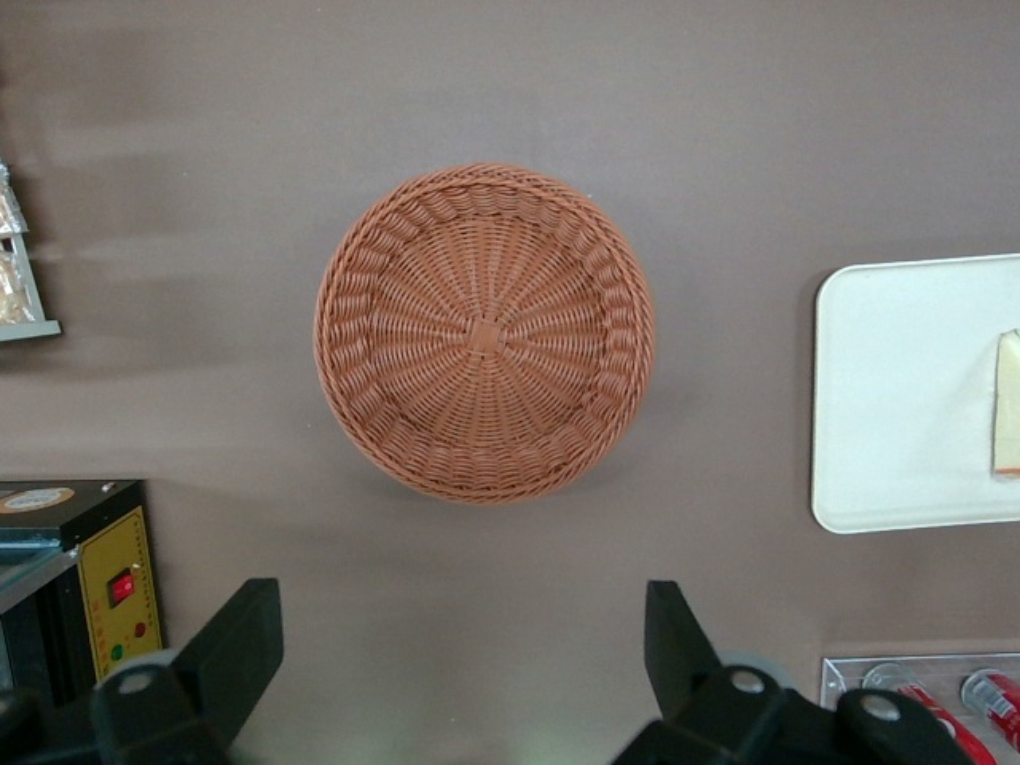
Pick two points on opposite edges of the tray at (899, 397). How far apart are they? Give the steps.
Physical size ≈ 26.6 cm
Opposite edges: (915, 262), (915, 528)
Size in the image = 528 - 262 = 266 px
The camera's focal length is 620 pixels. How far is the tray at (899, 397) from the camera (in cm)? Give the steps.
Distance = focal length · physical size / size in the image = 620 · 26.6 / 266 = 62.0 cm
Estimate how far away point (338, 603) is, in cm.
63.9
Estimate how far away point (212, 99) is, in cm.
54.4
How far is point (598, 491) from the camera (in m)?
0.617
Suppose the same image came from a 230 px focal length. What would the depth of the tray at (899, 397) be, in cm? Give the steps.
Distance = focal length · physical size / size in the image = 230 · 26.6 / 266 = 23.0 cm
